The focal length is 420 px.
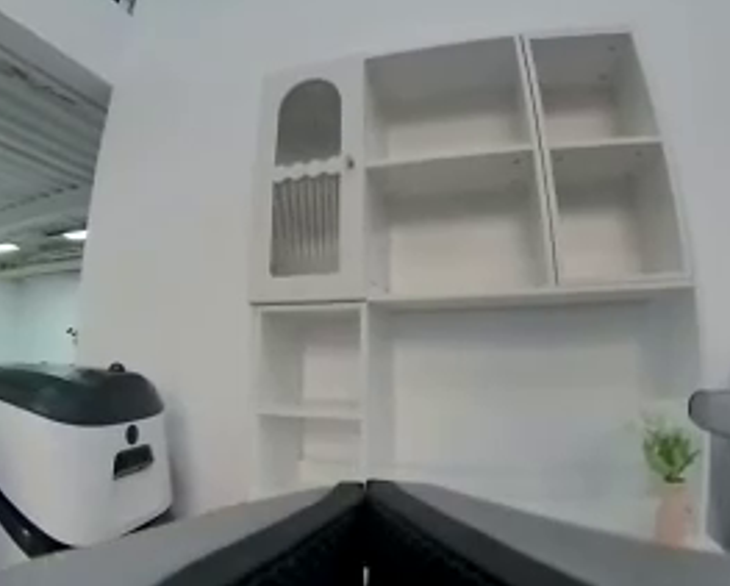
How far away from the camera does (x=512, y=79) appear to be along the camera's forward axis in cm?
106.0

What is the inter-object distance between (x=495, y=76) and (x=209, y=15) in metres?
1.348

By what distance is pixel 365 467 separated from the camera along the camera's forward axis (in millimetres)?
858

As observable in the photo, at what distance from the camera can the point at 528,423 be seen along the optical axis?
1005mm

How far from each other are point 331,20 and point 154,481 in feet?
5.380

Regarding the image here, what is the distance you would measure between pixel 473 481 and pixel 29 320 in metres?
5.646

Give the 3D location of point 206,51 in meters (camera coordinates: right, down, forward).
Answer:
(-0.671, -1.014, 1.553)

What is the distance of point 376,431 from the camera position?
93.9 cm

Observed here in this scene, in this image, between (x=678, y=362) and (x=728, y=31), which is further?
(x=728, y=31)

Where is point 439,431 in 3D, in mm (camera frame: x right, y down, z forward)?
(197, 369, 1071)

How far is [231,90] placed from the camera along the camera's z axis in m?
1.463

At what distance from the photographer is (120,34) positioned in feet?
5.830

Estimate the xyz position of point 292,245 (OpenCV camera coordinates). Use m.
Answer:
(-0.175, -0.114, 0.998)

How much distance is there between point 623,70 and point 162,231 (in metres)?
1.578

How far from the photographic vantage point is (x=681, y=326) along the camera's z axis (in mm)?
786

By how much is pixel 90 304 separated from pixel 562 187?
5.828 ft

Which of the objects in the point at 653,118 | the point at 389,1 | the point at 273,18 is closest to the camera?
the point at 653,118

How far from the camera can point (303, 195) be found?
1.008 m

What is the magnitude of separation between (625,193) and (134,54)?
2.178 meters

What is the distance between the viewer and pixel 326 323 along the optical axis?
47.87 inches

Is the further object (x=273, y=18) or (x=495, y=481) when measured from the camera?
(x=273, y=18)

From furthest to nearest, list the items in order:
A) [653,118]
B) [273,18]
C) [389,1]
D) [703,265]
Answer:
[273,18], [389,1], [703,265], [653,118]

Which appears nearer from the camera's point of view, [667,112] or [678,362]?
[678,362]
